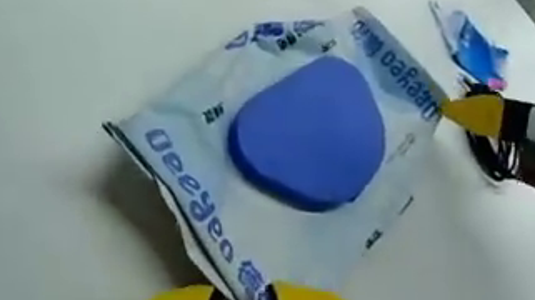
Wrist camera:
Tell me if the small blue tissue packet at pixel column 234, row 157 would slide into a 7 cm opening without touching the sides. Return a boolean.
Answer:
false
